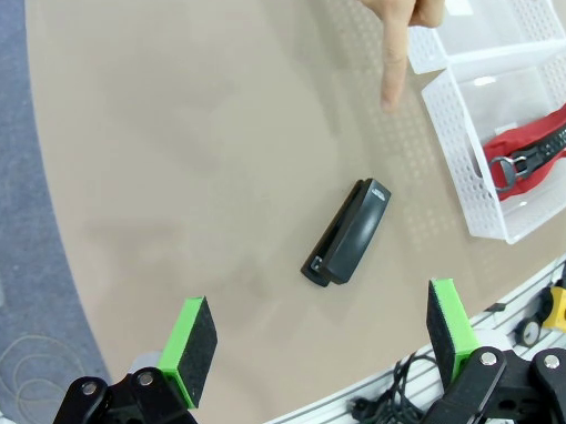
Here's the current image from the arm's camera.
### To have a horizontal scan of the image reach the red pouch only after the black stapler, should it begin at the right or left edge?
Left

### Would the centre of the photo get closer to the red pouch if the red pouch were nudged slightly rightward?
No

